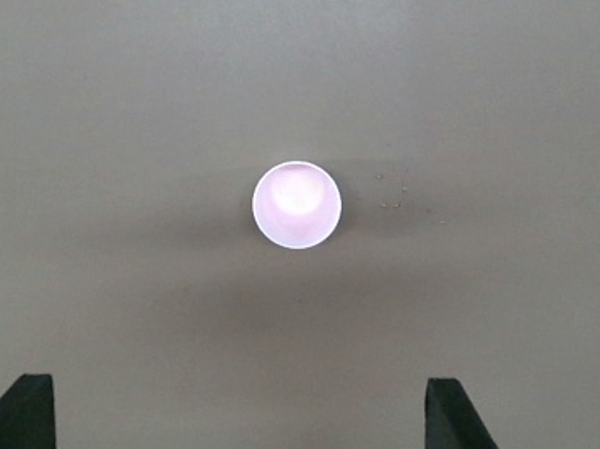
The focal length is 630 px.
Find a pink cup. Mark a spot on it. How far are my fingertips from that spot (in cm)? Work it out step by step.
Where the fingertips would meet: at (243, 391), depth: about 16.4 cm
Pink cup: at (298, 204), depth: about 59.6 cm
Forward = object depth - fingertip depth = 59.6 - 16.4 = 43.2 cm
Right of the fingertips: about 2.5 cm
Down from the fingertips: about -1.4 cm
Straight-line distance = sqrt(forward^2 + right^2 + down^2) = sqrt(43.2^2 + 2.5^2 + (-1.4)^2) = 43.3 cm
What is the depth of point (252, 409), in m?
0.658
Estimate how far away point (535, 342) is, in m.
0.640
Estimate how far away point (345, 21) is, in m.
0.602
